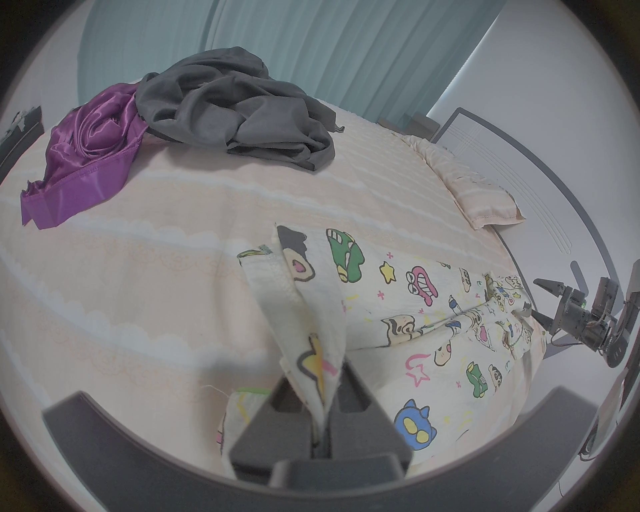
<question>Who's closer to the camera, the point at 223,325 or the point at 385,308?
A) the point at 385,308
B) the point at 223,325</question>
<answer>B</answer>
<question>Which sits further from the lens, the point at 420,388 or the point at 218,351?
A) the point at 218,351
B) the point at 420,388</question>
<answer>B</answer>
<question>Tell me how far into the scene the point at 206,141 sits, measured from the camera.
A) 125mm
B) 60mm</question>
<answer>A</answer>
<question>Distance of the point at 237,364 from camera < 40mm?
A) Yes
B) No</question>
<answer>B</answer>
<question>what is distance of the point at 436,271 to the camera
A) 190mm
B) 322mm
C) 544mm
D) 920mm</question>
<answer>A</answer>
